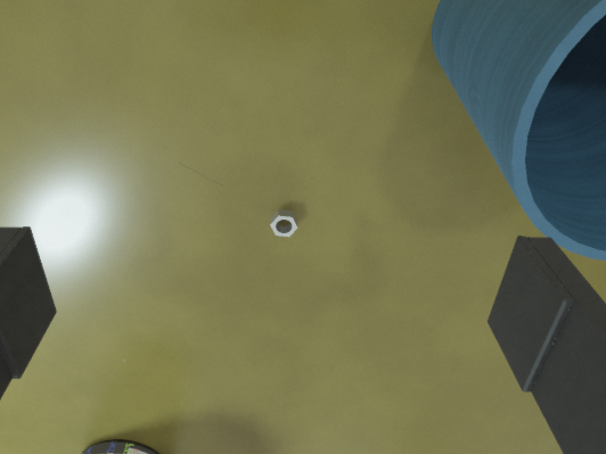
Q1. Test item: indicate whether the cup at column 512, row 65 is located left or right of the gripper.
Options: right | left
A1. right

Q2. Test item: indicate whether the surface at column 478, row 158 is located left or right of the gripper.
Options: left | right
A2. right

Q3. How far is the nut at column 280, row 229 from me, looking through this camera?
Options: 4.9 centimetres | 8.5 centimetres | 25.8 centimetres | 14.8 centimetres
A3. 25.8 centimetres

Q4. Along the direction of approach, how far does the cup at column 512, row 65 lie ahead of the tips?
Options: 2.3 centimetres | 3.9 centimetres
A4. 3.9 centimetres

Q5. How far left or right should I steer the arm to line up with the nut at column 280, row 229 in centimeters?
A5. Right: 0.5 centimetres

